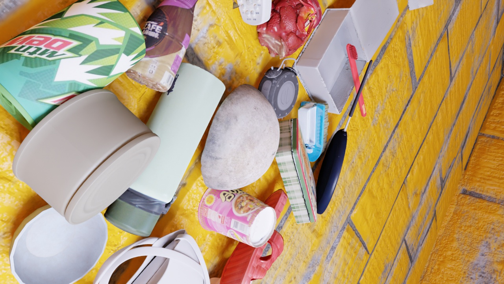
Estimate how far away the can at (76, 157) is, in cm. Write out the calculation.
Opposite edges: (128, 109), (42, 198)
Actual size across the line of sight ≈ 13.1 cm
Size in pixels = √((128 - 42)² + (198 - 109)²) = 124 px
Focal length ≈ 360 px
Depth = focal length · actual size / size in pixels = 360 · 13.1 / 124 = 38.0 cm
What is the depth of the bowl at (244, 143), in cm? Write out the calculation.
Opposite edges: (251, 85), (220, 190)
Actual size across the line of sight ≈ 17.4 cm
Size in pixels = √((251 - 220)² + (190 - 85)²) = 109 px
Depth = focal length · actual size / size in pixels = 360 · 17.4 / 109 = 57.5 cm
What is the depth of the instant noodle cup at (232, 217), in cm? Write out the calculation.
Opposite edges: (200, 201), (274, 229)
Actual size across the line of sight ≈ 13.7 cm
Size in pixels = √((274 - 200)² + (229 - 201)²) = 79 px
Depth = focal length · actual size / size in pixels = 360 · 13.7 / 79 = 62.4 cm
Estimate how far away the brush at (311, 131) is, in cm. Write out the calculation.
Opposite edges: (312, 102), (312, 162)
Actual size across the line of sight ≈ 13.0 cm
Size in pixels = 162 - 102 = 60 px
Depth = focal length · actual size / size in pixels = 360 · 13.0 / 60 = 78.0 cm
